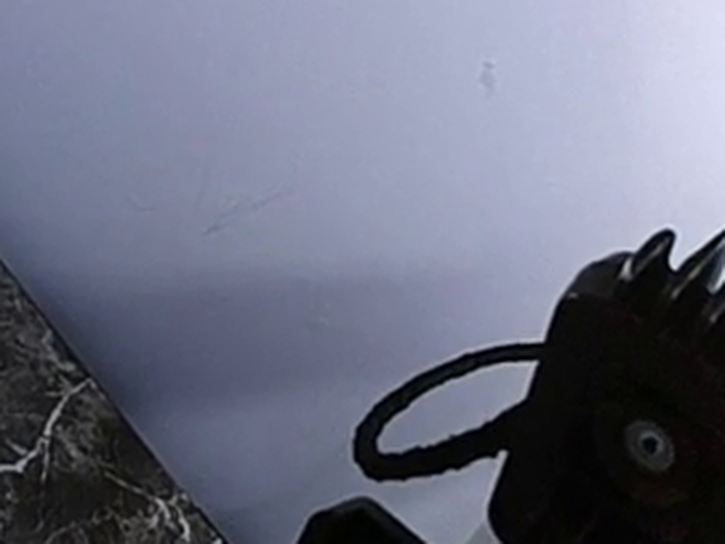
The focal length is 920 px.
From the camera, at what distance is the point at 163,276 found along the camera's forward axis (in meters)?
0.76

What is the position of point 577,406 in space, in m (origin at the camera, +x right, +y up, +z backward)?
(0.029, -0.017, -0.120)

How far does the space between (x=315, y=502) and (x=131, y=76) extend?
39.9 cm

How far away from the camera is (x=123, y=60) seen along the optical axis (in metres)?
0.74

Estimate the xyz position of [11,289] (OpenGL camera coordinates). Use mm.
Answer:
(-276, -12, -686)

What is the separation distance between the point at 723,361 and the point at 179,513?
639mm

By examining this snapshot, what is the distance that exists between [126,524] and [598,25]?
520 mm

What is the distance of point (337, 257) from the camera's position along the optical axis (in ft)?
2.45

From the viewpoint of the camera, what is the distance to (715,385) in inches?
4.03

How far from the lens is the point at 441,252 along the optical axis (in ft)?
2.42

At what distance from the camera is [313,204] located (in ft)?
2.44

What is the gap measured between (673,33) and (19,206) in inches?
22.54

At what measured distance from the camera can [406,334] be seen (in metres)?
0.75

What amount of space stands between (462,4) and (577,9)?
0.09 m

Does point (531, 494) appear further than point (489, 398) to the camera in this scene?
No

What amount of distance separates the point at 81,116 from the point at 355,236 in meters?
0.26

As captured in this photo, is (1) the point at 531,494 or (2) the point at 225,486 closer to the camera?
(1) the point at 531,494

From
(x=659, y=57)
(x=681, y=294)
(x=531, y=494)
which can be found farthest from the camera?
(x=659, y=57)

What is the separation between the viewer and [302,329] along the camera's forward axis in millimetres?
758

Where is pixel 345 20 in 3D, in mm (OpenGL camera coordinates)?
(-9, 200, -717)

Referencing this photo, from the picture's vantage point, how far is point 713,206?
2.317 feet

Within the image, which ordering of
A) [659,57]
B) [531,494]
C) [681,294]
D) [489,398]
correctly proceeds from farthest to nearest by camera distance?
[489,398] > [659,57] > [531,494] > [681,294]
